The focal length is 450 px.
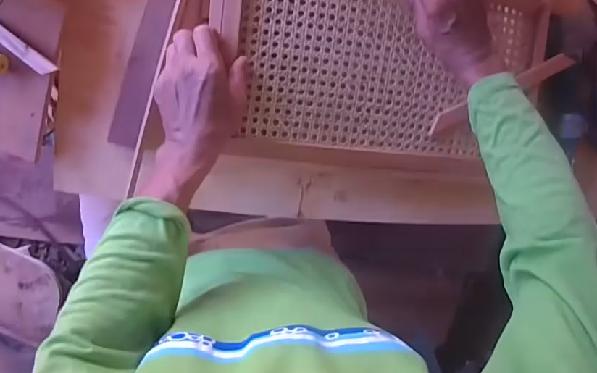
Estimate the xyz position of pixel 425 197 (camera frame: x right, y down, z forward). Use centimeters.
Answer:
(19.2, 2.0, 65.9)

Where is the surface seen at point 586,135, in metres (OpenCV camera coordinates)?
(0.501, -0.062, 0.649)

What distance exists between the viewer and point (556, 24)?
24.27 inches

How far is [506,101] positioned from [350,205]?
0.286 m

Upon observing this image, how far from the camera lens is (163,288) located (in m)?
0.409

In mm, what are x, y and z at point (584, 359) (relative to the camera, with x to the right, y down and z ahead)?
(213, 135, 261)

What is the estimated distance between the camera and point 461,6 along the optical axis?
44.9 cm

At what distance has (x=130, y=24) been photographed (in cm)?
54.6

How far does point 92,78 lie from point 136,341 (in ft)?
1.219

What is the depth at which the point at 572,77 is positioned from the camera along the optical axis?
0.616 m

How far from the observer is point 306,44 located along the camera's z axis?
533 mm

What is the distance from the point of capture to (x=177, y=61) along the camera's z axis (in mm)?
462

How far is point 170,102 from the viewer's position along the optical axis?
45.7 cm

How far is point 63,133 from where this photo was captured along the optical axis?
1.888ft
